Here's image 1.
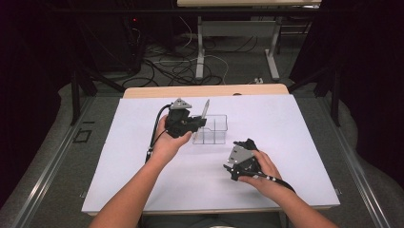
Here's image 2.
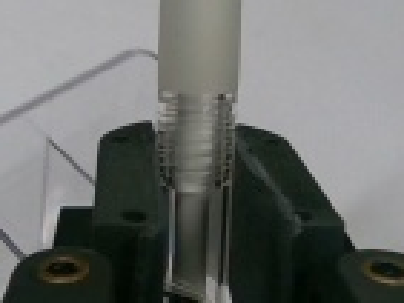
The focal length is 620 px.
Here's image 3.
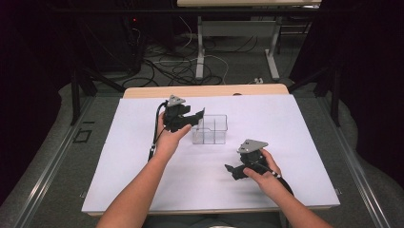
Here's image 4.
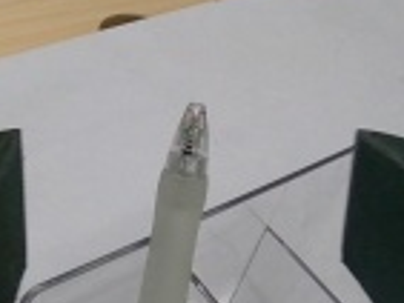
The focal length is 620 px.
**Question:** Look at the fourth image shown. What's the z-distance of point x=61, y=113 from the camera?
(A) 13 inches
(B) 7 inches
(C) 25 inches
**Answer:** (A) 13 inches

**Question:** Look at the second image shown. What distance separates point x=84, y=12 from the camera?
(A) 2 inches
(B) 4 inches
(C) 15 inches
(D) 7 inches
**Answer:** (C) 15 inches

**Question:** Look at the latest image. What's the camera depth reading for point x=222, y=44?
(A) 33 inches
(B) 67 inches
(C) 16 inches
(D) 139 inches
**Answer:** (C) 16 inches

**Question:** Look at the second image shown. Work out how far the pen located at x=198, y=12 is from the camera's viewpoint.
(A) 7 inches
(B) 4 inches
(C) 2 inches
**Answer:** (B) 4 inches

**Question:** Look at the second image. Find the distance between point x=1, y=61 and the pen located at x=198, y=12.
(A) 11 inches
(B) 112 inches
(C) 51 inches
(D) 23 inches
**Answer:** (A) 11 inches

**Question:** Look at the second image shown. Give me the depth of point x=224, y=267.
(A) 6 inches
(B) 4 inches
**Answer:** (B) 4 inches

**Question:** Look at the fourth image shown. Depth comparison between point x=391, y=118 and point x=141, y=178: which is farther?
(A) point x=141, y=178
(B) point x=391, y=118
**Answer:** (B) point x=391, y=118

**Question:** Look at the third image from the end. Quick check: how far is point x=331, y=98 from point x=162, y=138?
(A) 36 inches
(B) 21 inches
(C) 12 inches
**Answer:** (C) 12 inches

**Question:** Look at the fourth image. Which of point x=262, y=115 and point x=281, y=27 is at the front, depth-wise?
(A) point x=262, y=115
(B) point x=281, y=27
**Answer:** (A) point x=262, y=115

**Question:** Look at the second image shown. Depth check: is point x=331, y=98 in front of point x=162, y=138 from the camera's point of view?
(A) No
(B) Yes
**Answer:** (A) No

